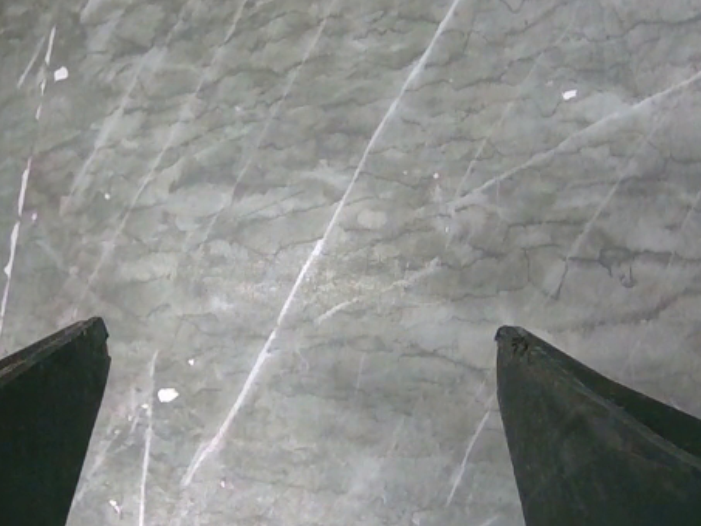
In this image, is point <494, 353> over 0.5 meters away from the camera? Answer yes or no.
No.
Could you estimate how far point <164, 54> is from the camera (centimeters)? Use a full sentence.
The z-distance from the camera to point <164, 54> is 26.1 centimeters.
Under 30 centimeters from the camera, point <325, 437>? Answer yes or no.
Yes.
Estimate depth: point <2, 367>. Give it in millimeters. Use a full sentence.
The z-distance from the camera to point <2, 367> is 111 millimeters.
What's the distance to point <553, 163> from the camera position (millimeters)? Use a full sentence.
In camera coordinates, point <553, 163> has a depth of 212 millimeters.
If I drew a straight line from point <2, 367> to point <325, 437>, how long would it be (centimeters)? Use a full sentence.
As the crow flies, point <2, 367> to point <325, 437> is 13.1 centimeters.
